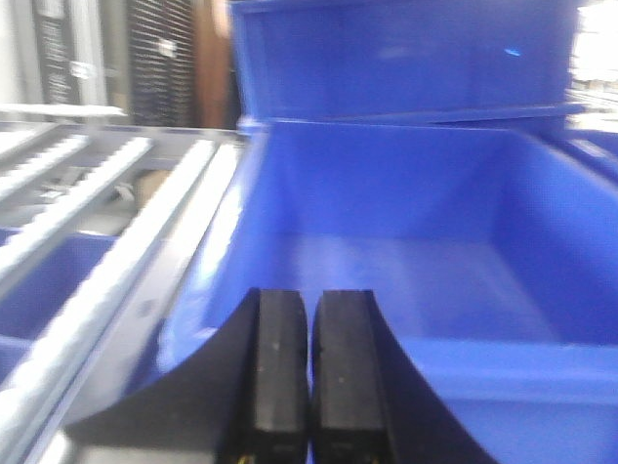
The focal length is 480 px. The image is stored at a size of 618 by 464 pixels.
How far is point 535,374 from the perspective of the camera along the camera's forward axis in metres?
0.237

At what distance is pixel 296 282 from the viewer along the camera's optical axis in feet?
1.933

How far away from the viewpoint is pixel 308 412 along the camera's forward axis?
0.086 metres

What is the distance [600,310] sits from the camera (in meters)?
0.449

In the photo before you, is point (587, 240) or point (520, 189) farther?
point (520, 189)

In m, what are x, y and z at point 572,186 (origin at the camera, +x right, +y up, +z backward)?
(0.266, 0.047, -0.497)

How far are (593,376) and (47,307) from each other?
1096 mm

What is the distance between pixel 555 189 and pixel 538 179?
0.040 metres

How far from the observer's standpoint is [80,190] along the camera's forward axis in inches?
32.83

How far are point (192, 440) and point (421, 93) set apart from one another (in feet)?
2.123

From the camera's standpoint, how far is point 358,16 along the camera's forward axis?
0.614m

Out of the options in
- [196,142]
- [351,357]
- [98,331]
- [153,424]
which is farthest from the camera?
[196,142]

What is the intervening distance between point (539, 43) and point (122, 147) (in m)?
0.902

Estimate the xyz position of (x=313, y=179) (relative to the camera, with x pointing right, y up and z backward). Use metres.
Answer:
(0.007, 0.074, -0.670)

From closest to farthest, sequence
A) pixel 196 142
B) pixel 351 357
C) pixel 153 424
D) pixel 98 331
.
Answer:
1. pixel 153 424
2. pixel 351 357
3. pixel 98 331
4. pixel 196 142

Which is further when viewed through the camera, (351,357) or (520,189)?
(520,189)

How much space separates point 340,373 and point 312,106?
61.4cm

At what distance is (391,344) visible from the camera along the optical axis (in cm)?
9.9

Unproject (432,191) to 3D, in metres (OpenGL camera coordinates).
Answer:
(0.172, 0.056, -0.673)

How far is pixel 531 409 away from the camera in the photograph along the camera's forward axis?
259mm

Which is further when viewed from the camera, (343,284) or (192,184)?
(192,184)

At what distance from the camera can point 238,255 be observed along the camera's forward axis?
360 mm

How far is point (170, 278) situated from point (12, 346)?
0.397 metres
